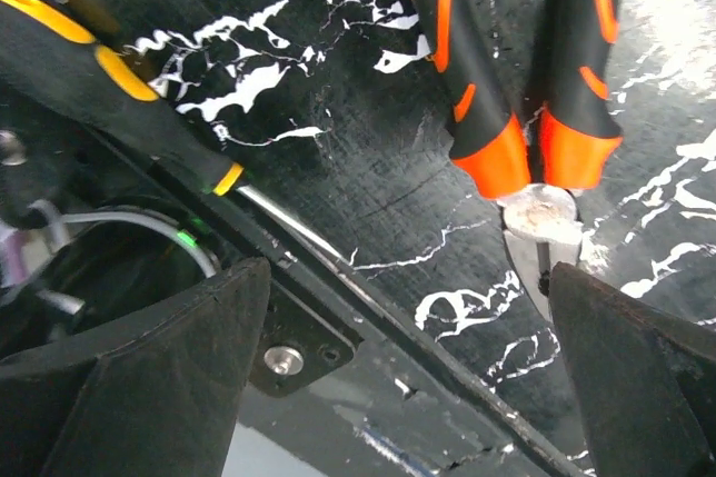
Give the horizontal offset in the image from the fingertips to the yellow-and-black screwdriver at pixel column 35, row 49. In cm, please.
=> Left by 12.0 centimeters
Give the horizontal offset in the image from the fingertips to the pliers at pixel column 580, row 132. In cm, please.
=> Right by 5.4 centimeters
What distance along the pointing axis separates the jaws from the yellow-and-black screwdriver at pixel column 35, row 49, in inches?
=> 2.2 inches
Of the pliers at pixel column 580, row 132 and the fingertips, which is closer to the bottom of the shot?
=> The fingertips
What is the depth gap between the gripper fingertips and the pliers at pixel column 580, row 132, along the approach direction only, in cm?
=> 3.4 centimeters
